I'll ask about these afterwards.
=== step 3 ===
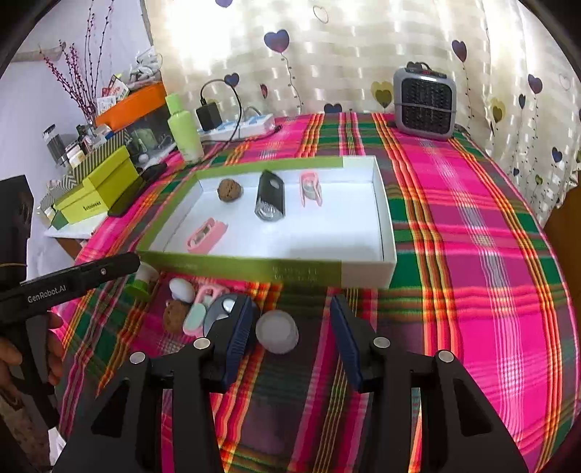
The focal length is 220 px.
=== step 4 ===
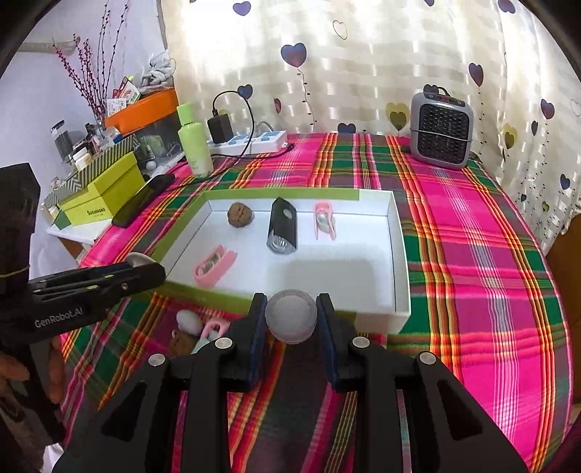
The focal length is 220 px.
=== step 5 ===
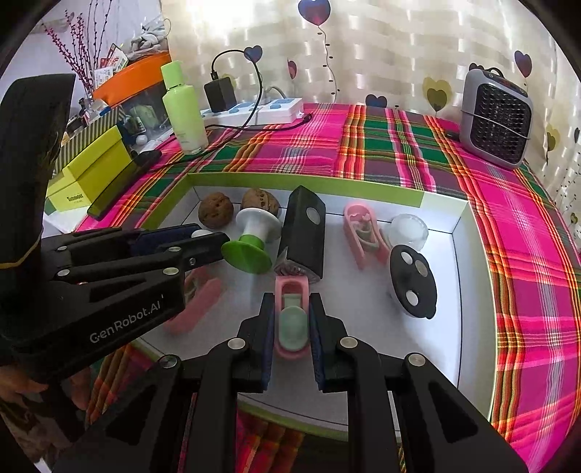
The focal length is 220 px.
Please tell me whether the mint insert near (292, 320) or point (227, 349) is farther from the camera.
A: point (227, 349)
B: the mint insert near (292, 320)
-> B: the mint insert near (292, 320)
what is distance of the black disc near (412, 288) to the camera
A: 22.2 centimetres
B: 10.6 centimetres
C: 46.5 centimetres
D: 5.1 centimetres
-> B: 10.6 centimetres
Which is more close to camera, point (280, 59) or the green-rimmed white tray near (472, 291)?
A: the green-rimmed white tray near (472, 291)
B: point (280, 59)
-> A: the green-rimmed white tray near (472, 291)
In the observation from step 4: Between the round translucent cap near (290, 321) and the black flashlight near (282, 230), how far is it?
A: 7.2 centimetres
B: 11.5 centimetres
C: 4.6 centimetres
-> B: 11.5 centimetres
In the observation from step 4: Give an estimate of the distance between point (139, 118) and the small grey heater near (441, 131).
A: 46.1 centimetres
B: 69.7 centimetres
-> B: 69.7 centimetres
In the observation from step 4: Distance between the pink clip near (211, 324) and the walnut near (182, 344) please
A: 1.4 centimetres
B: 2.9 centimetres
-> B: 2.9 centimetres
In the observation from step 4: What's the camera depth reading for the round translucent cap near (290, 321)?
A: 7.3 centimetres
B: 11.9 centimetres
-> B: 11.9 centimetres
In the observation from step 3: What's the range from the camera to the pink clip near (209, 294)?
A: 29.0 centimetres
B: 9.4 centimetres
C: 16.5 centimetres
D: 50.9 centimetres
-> C: 16.5 centimetres
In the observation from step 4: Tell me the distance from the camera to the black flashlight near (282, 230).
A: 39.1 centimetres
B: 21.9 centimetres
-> B: 21.9 centimetres
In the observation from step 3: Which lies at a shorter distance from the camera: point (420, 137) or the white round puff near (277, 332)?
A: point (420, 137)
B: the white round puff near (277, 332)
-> B: the white round puff near (277, 332)
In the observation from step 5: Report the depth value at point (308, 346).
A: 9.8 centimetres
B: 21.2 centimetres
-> A: 9.8 centimetres
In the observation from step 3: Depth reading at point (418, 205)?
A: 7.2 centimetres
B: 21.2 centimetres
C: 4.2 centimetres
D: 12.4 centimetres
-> B: 21.2 centimetres
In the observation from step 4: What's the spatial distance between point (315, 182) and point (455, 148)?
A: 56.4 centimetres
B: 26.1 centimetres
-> B: 26.1 centimetres
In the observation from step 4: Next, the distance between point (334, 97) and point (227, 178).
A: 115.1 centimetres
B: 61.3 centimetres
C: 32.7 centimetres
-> C: 32.7 centimetres
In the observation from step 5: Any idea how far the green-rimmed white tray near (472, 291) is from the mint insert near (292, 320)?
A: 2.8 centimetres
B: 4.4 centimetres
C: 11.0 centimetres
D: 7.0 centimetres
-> C: 11.0 centimetres
